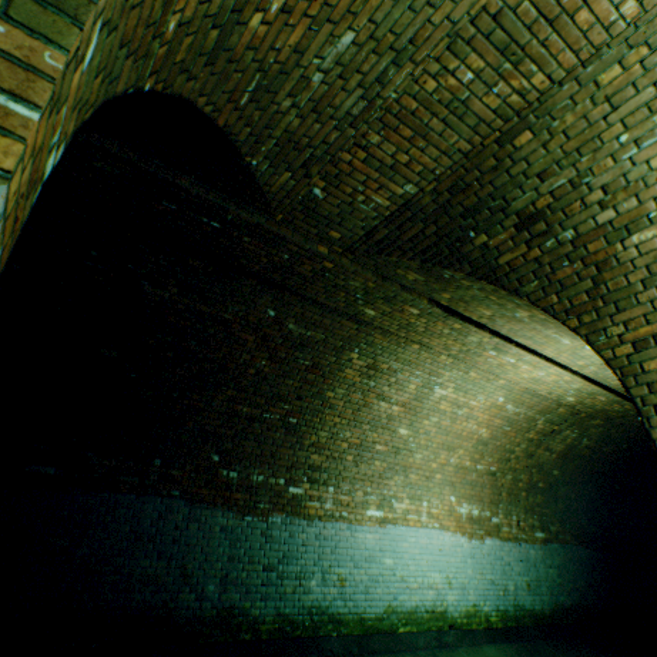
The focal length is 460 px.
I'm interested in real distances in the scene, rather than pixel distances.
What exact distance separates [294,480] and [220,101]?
17.3 ft

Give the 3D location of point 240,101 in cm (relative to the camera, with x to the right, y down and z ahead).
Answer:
(-57, -142, 307)

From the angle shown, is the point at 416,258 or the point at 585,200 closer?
the point at 585,200

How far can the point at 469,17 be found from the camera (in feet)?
10.2

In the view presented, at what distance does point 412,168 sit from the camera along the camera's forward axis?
13.6ft

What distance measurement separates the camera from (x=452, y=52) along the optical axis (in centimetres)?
330

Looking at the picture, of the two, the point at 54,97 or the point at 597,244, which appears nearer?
the point at 54,97

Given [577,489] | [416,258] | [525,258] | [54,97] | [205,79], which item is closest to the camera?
[54,97]

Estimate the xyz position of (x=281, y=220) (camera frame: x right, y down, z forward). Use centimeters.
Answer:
(-48, -106, 472)

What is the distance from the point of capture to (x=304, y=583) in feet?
20.4

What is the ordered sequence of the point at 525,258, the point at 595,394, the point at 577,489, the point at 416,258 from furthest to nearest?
the point at 577,489
the point at 595,394
the point at 416,258
the point at 525,258

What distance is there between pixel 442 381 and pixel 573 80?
16.7ft

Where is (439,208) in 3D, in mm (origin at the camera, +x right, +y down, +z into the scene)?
(1029, -1084, 4470)

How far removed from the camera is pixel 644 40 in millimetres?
3205

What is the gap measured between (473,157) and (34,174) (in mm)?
3548

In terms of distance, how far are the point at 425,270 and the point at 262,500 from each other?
3.87 meters

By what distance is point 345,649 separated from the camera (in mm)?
6112

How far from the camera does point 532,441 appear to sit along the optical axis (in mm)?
9789

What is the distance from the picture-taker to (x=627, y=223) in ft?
12.7

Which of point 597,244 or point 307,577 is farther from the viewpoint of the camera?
point 307,577

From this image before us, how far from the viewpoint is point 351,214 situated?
183 inches

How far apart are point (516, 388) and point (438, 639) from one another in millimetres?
4547

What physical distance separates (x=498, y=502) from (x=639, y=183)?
24.9 feet
